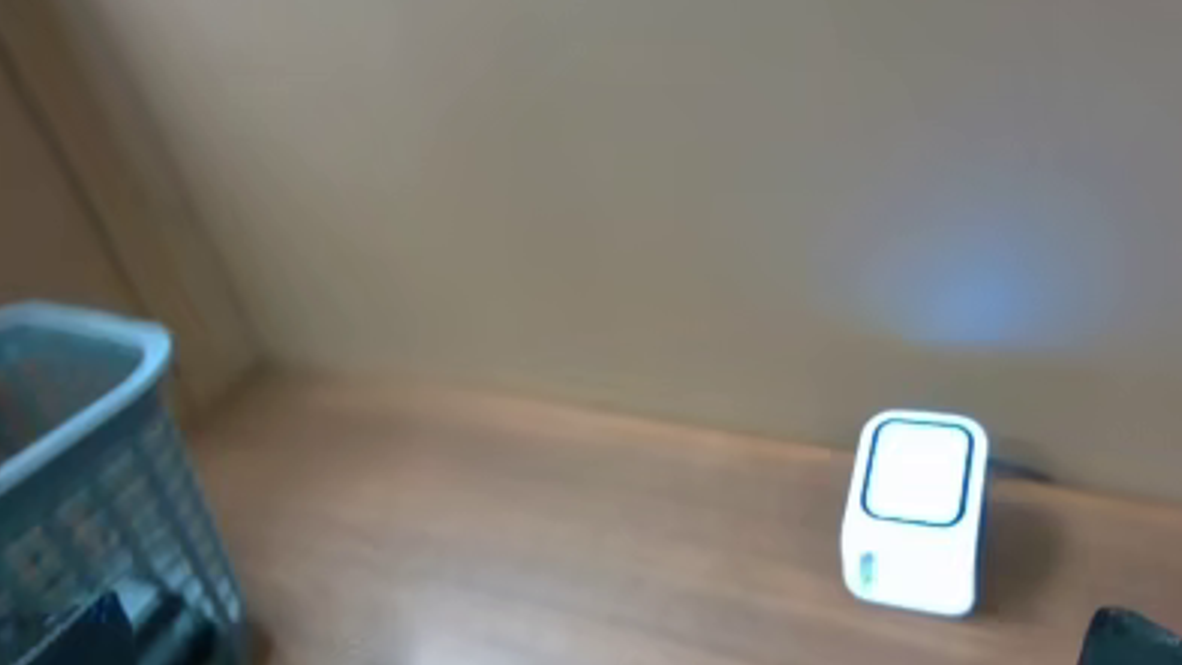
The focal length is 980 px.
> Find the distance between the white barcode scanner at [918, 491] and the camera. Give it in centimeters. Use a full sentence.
The distance between the lens and the white barcode scanner at [918, 491] is 68.6 centimeters.
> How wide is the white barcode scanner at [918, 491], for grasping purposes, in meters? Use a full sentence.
Measured across, the white barcode scanner at [918, 491] comes to 0.090 meters.
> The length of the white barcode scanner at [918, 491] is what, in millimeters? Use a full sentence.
The length of the white barcode scanner at [918, 491] is about 137 millimeters.
